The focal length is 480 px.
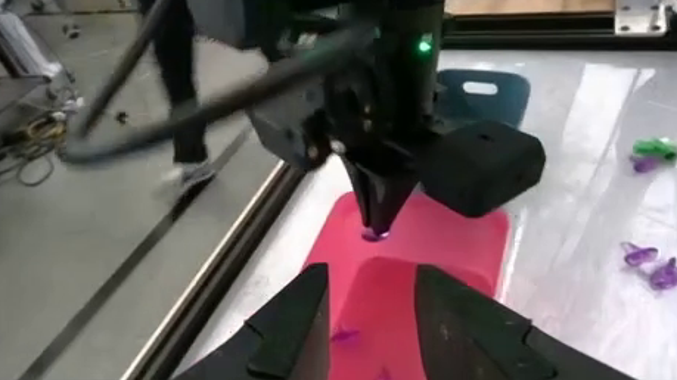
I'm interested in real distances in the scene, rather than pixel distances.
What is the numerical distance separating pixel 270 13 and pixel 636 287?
12.18 inches

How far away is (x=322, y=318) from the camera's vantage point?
81mm

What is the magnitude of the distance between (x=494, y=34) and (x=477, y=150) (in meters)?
0.460

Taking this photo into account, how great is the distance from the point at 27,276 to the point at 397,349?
191.7 centimetres

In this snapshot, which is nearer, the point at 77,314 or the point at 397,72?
the point at 397,72

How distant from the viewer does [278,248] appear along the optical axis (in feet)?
1.429

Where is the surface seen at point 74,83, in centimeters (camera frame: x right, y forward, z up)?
(-167.7, 300.4, 67.9)

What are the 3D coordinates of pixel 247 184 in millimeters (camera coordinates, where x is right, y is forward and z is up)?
(-365, 1905, 20)

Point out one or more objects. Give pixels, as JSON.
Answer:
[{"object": "pink bin", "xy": [446, 264]}]

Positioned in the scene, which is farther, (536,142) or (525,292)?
(525,292)

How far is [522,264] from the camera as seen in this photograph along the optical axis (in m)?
0.369

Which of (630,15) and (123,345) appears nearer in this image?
(630,15)

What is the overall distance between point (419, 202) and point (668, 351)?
0.182 meters

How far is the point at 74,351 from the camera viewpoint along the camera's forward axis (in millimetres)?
1464

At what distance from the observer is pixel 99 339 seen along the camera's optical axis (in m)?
1.478

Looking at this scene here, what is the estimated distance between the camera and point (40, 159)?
2436 mm

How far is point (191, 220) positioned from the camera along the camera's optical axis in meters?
1.822

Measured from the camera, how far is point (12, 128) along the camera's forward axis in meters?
2.589
